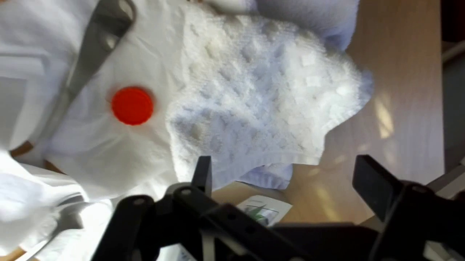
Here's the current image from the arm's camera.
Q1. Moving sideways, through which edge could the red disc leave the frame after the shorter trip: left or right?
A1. Left.

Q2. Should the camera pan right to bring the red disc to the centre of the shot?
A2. No.

